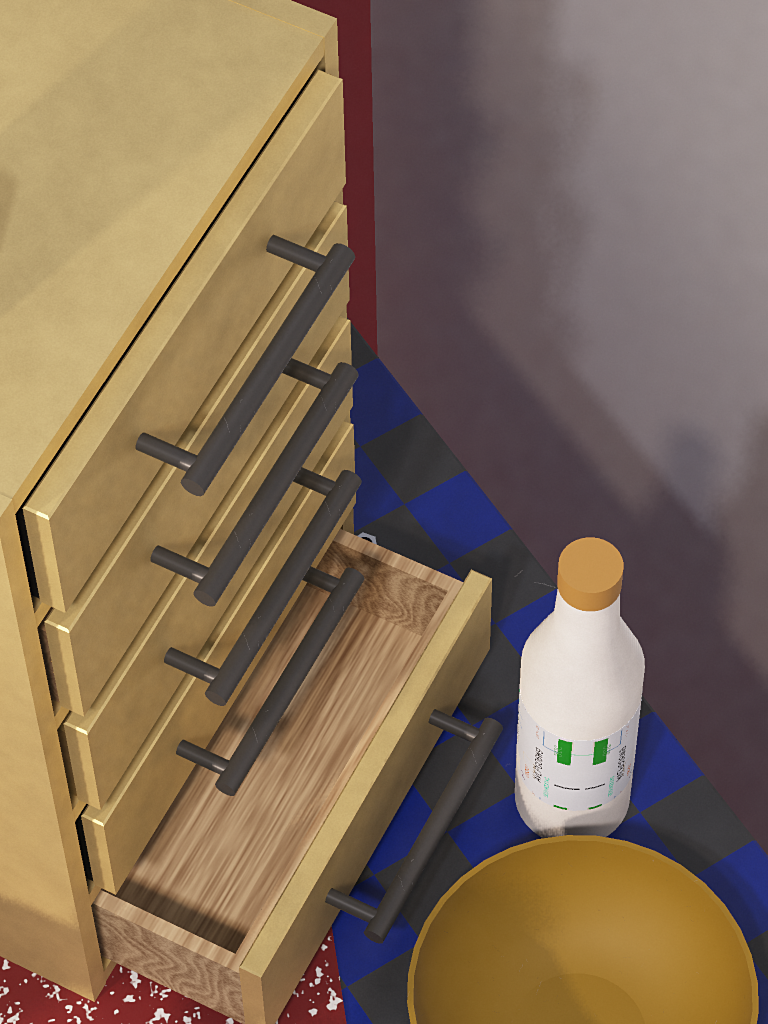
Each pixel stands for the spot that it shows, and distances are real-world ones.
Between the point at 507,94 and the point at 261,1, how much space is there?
2.557ft

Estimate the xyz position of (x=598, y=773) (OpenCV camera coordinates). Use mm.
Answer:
(106, 130, 1679)

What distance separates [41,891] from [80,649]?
224 mm

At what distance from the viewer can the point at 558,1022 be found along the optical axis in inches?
66.46

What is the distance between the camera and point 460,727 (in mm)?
1718

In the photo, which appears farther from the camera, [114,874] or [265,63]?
[114,874]

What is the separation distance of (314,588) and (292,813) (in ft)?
0.440

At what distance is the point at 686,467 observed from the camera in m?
2.253

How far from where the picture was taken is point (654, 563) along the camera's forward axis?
239.3cm

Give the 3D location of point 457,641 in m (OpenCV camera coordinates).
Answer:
(0.037, 0.065, 1.711)

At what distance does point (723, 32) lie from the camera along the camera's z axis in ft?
6.206

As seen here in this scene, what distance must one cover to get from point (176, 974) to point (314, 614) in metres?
0.227

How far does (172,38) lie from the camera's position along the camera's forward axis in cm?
143.7

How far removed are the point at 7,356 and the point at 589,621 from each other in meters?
0.353

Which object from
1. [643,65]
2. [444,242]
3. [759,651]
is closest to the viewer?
[643,65]

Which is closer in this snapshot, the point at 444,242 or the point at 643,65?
the point at 643,65

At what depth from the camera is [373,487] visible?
1860mm

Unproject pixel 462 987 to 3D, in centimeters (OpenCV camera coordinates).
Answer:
(3.9, 23.6, 168.4)

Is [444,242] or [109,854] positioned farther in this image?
[444,242]

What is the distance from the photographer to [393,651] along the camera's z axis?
1.787m

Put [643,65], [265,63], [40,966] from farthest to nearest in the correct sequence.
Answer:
[643,65]
[40,966]
[265,63]

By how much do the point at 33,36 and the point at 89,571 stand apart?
23.2cm

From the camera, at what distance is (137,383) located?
53.57 inches
